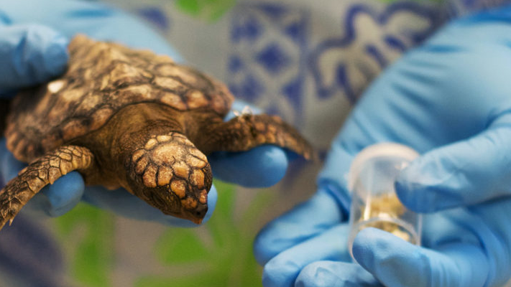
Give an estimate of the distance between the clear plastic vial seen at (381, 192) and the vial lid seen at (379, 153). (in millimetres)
17

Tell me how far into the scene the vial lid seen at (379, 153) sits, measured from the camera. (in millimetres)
220

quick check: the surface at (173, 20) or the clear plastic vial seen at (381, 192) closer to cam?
clear plastic vial seen at (381, 192)

